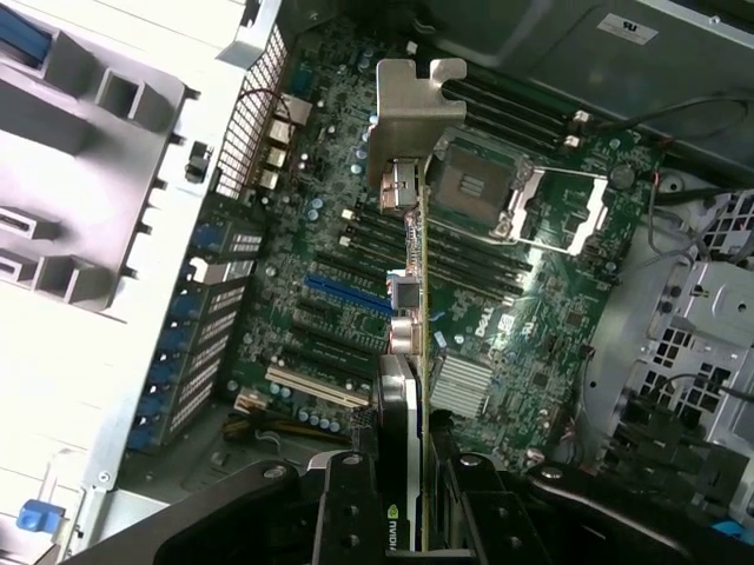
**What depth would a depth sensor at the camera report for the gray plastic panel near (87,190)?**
Roughly 382 millimeters.

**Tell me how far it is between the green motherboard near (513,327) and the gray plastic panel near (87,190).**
About 372 millimeters apart.

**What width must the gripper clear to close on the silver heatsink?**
45 millimeters or so.

